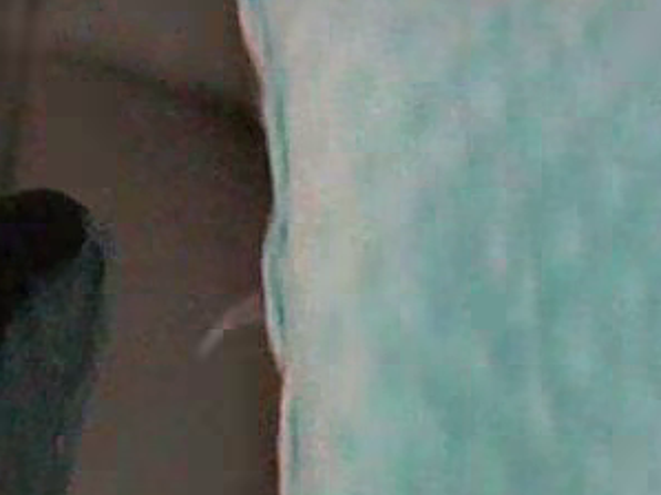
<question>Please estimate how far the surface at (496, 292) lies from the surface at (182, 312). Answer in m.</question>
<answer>about 0.118 meters</answer>
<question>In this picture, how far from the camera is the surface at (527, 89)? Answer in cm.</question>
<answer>about 23.5 centimeters</answer>
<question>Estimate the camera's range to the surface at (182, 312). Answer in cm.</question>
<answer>about 29.7 centimeters</answer>
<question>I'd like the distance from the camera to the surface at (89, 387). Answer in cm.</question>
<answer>about 9.8 centimeters</answer>
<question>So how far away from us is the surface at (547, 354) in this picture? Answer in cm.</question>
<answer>about 22.0 centimeters</answer>
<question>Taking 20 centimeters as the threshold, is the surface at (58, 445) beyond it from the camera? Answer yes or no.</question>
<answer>no</answer>
